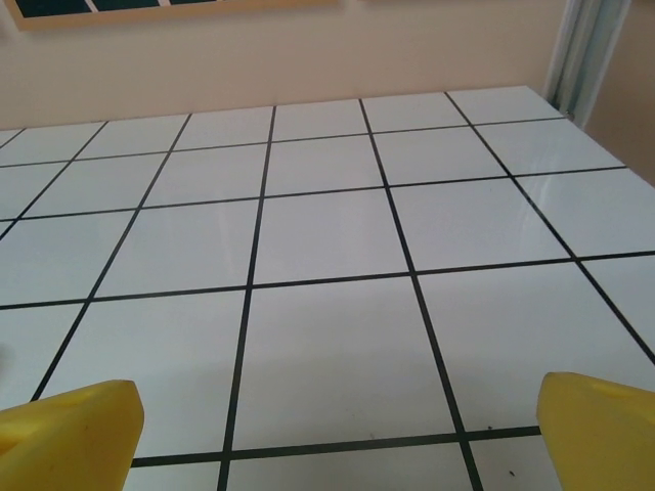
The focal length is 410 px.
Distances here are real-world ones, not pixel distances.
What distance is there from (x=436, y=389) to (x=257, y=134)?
1.046 feet

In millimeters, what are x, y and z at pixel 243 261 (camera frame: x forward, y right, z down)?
(266, -55, 8)

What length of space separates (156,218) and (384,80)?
0.991 feet

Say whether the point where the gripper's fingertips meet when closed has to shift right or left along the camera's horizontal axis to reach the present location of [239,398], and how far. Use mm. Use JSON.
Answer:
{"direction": "left", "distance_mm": 43}

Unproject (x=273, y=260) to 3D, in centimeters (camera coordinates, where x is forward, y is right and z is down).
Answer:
(26.5, -3.5, 0.7)

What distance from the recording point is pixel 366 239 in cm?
27.4

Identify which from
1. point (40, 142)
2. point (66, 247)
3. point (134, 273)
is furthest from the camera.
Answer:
point (40, 142)

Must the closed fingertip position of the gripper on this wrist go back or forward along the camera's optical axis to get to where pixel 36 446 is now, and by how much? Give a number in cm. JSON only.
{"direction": "back", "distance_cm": 2.9}

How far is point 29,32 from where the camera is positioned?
0.416m

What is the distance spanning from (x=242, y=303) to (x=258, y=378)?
0.175 feet

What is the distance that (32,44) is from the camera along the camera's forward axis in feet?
1.387

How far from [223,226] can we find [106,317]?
9.9cm

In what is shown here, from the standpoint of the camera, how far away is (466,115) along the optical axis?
41.8 cm

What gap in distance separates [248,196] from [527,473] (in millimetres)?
256

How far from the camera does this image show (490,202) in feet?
0.975

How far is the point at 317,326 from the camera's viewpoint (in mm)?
219

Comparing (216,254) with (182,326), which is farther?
(216,254)

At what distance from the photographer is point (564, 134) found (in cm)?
37.1

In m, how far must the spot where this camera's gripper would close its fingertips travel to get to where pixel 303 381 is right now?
0.106

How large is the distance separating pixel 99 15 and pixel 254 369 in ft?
1.355

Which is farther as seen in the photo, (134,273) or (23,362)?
(134,273)

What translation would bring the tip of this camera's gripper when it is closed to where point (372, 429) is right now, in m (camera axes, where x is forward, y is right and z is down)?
(0.081, 0.017, 0.043)

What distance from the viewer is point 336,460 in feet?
0.542

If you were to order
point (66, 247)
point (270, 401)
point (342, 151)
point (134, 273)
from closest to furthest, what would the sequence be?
point (270, 401) → point (134, 273) → point (66, 247) → point (342, 151)

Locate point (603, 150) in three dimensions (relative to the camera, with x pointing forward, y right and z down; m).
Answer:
(0.343, 0.237, -0.085)

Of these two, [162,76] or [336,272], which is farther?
[162,76]

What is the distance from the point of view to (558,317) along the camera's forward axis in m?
0.213
